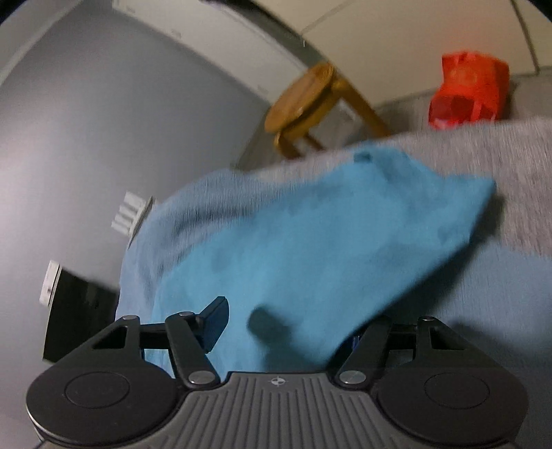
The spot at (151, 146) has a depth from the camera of 177 centimetres.
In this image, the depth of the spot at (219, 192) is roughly 33 centimetres.
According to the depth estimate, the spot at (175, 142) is 188 centimetres from the camera.
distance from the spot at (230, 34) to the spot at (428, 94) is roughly 164 centimetres
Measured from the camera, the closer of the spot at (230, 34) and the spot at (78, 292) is the spot at (78, 292).
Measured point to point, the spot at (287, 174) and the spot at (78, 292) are 185 centimetres apart.
